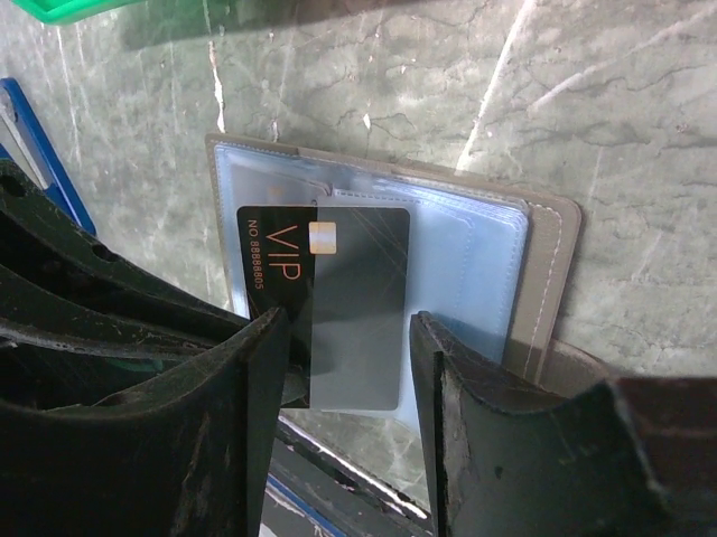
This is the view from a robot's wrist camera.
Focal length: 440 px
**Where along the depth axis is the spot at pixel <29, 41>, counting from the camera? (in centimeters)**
~31.2cm

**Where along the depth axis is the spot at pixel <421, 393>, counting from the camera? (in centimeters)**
~12.4cm

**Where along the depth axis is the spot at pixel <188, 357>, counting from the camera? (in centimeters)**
~13.8cm

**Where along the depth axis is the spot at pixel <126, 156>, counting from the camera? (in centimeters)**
~27.2cm

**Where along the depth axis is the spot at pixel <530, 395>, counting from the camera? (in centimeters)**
~7.5cm

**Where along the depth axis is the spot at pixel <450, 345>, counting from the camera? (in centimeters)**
~10.7cm

